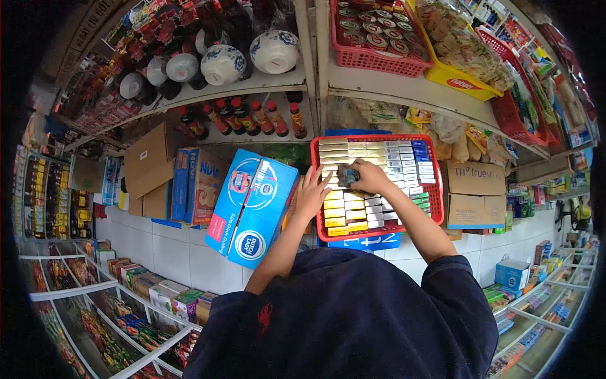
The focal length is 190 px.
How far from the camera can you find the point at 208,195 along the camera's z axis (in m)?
0.684

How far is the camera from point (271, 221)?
689 mm

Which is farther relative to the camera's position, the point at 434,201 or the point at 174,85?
the point at 434,201

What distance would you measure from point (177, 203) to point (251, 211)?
31.0cm

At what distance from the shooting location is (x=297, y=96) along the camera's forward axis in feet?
2.570

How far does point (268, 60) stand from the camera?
31.5 cm

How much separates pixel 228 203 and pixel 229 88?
0.421 metres

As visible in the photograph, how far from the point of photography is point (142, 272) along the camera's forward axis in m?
1.176

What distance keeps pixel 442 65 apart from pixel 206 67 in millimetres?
545

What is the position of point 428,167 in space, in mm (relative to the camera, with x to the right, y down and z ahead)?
(367, -75, 511)

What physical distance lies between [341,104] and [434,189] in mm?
470

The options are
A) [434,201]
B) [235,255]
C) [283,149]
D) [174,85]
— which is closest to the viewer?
[174,85]

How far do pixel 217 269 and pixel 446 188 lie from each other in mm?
1534

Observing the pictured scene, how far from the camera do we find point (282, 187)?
2.282ft

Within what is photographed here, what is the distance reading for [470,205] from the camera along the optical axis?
686 mm

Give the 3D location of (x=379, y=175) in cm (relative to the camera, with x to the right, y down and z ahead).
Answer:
(16.6, -3.7, 43.4)

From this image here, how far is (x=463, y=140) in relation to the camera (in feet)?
2.227

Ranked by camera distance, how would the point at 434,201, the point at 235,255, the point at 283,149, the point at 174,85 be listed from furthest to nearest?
the point at 283,149
the point at 235,255
the point at 434,201
the point at 174,85

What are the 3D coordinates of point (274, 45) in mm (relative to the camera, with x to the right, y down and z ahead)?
(-66, -282, 294)

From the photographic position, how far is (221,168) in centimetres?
87.4

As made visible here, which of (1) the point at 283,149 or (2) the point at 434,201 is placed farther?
(1) the point at 283,149

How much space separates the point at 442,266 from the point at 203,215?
75.8 cm
